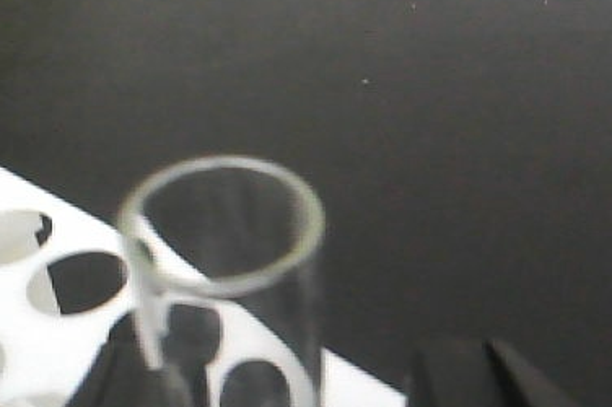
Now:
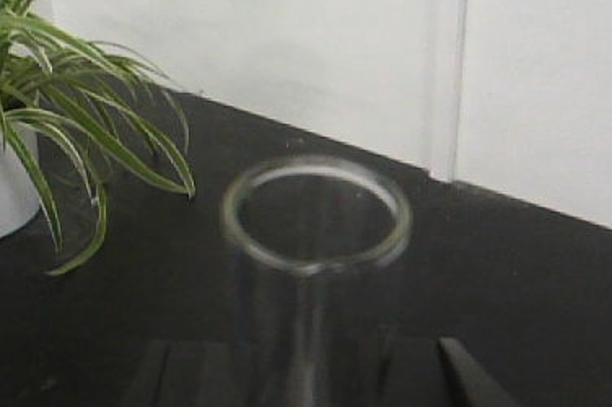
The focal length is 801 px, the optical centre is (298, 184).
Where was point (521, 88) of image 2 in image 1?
out of view
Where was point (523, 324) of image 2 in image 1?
[562, 59]
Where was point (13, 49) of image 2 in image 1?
out of view
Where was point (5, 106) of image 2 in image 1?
out of view
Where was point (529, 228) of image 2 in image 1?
out of view
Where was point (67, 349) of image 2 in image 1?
out of view
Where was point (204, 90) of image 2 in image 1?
out of view
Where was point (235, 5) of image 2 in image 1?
out of view
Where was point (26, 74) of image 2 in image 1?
out of view
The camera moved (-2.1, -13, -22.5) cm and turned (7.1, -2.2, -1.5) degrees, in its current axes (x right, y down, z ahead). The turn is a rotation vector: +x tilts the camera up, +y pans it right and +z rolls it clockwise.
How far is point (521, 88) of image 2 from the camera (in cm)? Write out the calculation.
Match in image 1: out of view, so can't triangulate
Depth ~ 81.2 cm
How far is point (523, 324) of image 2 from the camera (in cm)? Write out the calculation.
Match in image 1: (562, 59)
Lens distortion: small
With the camera's turn undone = (562, 59) rotated by (-7.1, 2.2, 1.5) degrees = (595, 166)
Shift in y = 166 - 324 = -158 px
Pixels from centre = 166 - 184 = -18 px
Depth = (focal length * move down - pixels from centre * move ahead) / shift = (801 * (-13) - (-18) * (-22.5)) / (-158) = (-10413 - 405) / (-158) = -10818 / (-158) = 68.5 cm
